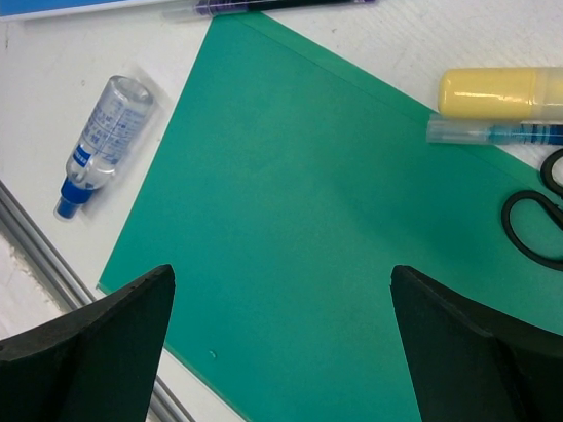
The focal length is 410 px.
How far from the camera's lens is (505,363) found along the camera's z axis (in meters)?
0.073

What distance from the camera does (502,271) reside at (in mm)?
209

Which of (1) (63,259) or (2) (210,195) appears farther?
(1) (63,259)

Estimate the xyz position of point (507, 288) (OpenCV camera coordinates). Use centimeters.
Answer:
(11.9, 4.1, 20.9)

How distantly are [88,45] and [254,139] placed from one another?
160 mm

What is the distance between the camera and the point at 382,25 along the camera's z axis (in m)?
0.216

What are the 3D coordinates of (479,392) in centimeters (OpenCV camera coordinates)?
(4.1, 3.8, 8.3)

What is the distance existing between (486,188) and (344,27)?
11.7 centimetres

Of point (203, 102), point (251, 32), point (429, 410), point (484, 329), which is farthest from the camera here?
point (203, 102)

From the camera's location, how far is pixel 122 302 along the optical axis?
0.107 m

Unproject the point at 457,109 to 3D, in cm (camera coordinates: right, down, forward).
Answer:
(8.6, -5.0, 19.5)

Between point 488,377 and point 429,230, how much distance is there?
0.150 metres

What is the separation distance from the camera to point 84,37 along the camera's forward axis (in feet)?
1.011

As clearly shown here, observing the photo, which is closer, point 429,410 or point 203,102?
point 429,410

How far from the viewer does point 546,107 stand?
0.593ft

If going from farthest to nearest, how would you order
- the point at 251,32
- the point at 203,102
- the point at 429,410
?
the point at 203,102, the point at 251,32, the point at 429,410

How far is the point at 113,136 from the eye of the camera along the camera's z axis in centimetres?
28.4

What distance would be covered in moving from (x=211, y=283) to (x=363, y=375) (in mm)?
120

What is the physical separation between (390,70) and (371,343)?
16.0 cm

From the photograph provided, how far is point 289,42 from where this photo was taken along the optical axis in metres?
0.240

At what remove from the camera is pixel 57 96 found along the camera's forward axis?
33.3 cm

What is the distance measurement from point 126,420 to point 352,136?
0.180m

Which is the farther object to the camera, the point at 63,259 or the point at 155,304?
the point at 63,259
